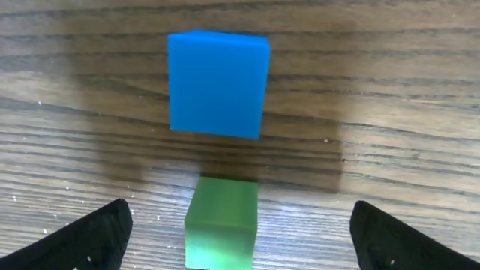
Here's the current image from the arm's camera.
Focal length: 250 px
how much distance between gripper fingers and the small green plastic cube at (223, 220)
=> 12 millimeters
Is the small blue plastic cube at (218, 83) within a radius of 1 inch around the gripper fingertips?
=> no
